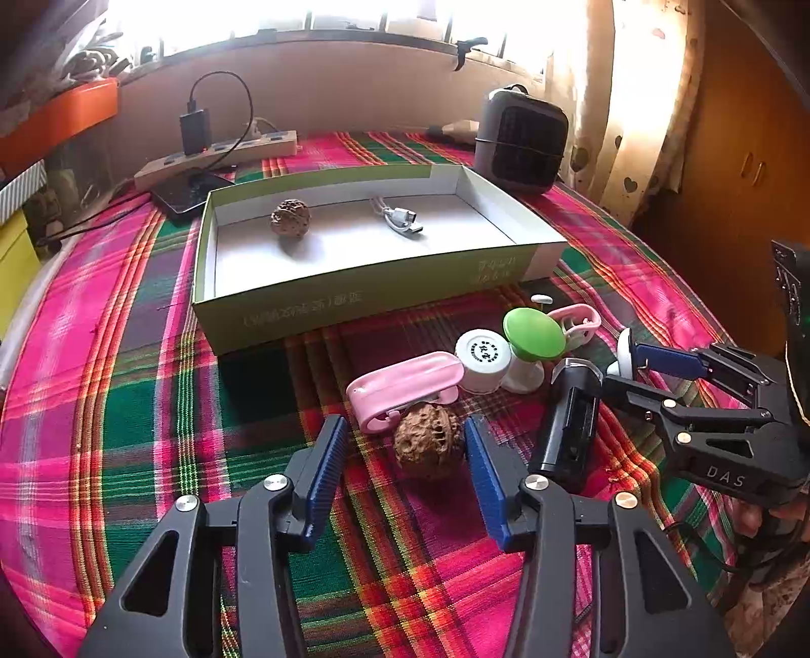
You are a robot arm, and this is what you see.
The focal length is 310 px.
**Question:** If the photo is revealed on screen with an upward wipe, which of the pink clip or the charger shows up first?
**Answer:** The pink clip

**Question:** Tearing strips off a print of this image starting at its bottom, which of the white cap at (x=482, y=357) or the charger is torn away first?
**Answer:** The white cap

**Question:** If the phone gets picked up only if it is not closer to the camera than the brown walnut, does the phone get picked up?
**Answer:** Yes

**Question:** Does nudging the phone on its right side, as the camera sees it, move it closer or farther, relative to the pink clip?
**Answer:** Farther

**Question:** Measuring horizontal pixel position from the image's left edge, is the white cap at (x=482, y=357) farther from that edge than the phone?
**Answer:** Yes

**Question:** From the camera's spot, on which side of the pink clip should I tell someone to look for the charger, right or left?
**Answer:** Left

